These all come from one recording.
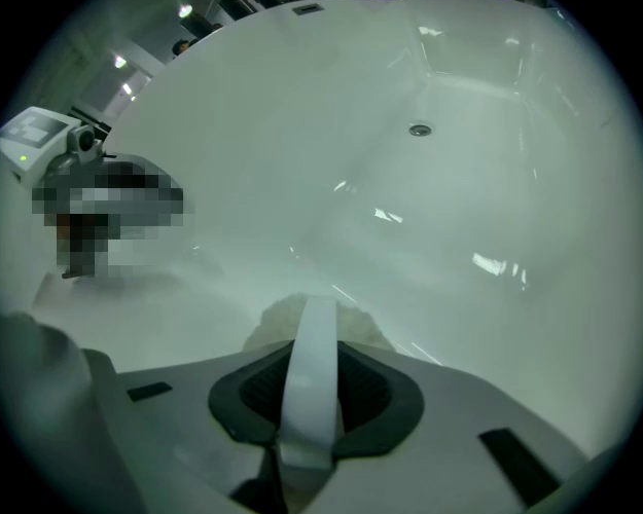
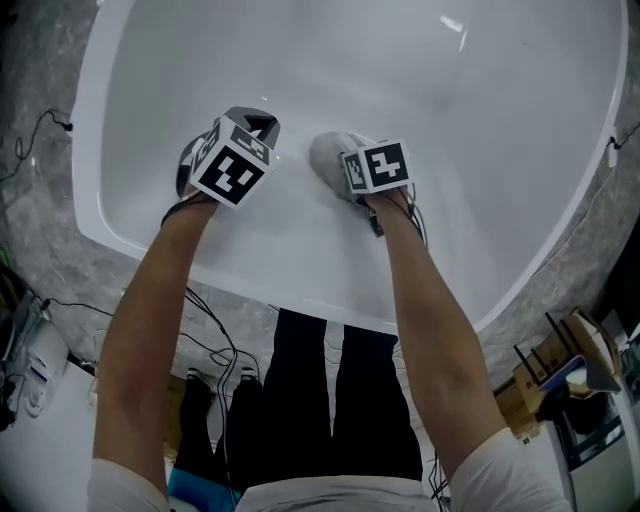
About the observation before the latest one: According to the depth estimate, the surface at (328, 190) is 37.2 cm from the camera.
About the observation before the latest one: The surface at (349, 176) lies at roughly 37.5 cm from the camera.
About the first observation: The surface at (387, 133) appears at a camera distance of 38.6 cm.
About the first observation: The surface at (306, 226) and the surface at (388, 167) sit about 25.9 cm from each other.
